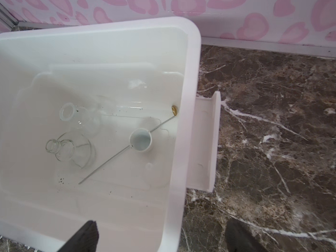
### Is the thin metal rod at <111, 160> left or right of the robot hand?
Left

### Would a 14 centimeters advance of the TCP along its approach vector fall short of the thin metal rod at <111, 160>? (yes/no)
Yes

